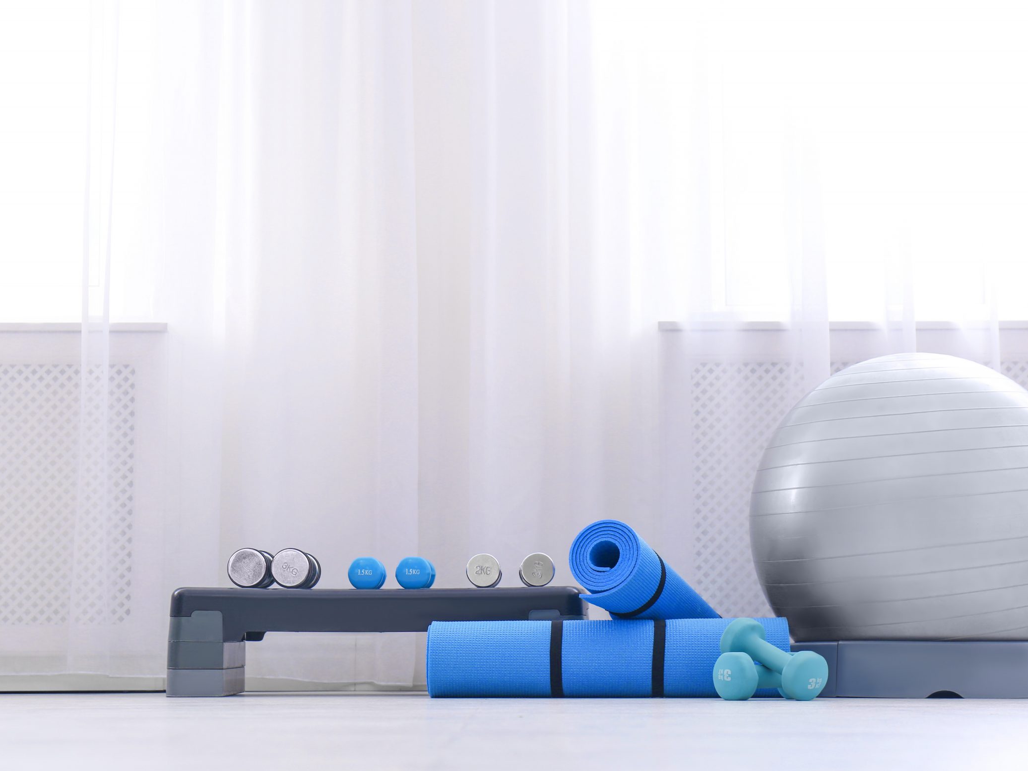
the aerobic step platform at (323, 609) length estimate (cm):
75
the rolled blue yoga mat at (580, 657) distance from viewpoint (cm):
239
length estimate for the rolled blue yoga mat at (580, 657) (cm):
62
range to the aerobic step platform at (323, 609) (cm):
259
